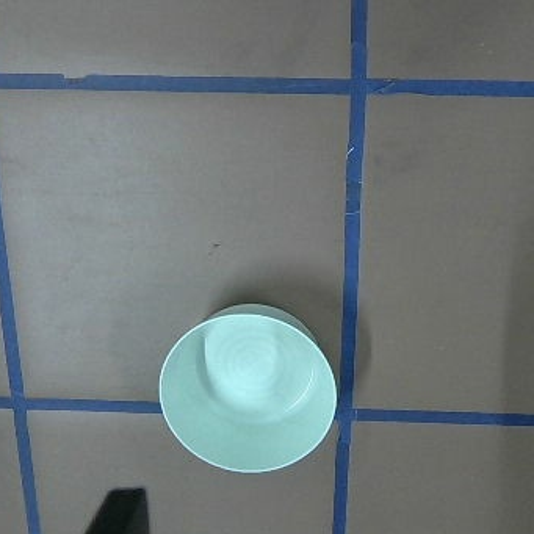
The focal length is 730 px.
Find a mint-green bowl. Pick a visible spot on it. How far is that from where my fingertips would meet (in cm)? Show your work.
Where the fingertips would meet: pixel (365, 502), depth: about 16.0 cm
Mint-green bowl: pixel (248, 387), depth: about 53.0 cm
Forward = object depth - fingertip depth = 53.0 - 16.0 = 37.0 cm
Right of the fingertips: about -5.7 cm
Down from the fingertips: about 4.9 cm
Distance = sqrt(forward^2 + right^2 + down^2) = sqrt(37.0^2 + (-5.7)^2 + 4.9^2) = 37.8 cm
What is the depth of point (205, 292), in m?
0.509
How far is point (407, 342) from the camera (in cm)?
51.5
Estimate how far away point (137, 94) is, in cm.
46.8
